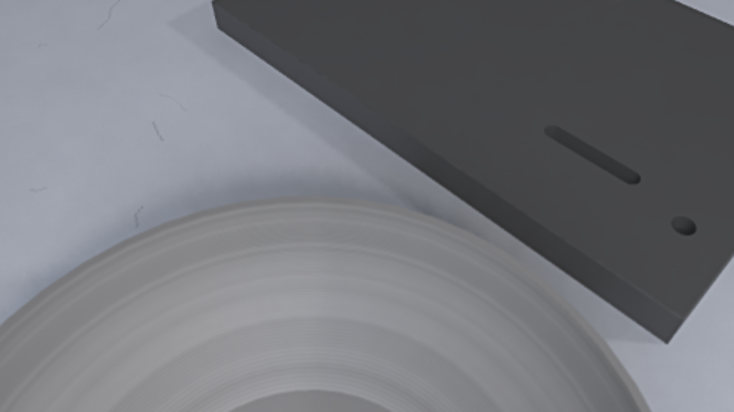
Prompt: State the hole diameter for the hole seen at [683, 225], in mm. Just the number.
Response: 7

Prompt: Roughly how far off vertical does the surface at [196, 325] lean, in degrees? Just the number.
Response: 46

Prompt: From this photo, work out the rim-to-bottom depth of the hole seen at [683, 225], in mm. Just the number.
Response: 5

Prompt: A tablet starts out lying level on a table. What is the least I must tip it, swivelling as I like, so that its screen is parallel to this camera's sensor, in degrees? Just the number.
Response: 38

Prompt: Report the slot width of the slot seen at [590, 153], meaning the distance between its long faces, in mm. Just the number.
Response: 6

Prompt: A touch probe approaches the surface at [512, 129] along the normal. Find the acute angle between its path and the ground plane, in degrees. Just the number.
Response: 90

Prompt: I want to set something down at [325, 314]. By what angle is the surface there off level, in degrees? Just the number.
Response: 36

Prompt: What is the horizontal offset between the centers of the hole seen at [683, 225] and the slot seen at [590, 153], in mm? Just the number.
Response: 35

